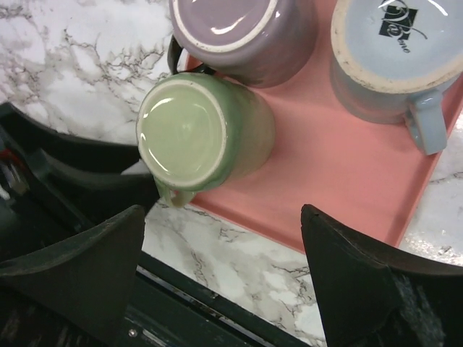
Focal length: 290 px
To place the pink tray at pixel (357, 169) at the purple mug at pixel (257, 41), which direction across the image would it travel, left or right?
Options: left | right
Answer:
left
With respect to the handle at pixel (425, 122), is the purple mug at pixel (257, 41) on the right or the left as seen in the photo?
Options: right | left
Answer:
left
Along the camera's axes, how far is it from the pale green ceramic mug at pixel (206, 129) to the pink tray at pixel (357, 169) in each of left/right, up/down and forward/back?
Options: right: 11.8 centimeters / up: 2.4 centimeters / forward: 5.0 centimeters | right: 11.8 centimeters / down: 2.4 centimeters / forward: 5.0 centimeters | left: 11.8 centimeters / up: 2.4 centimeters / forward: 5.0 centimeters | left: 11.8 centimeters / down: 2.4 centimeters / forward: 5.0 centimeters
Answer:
right: 11.8 centimeters / down: 2.4 centimeters / forward: 5.0 centimeters
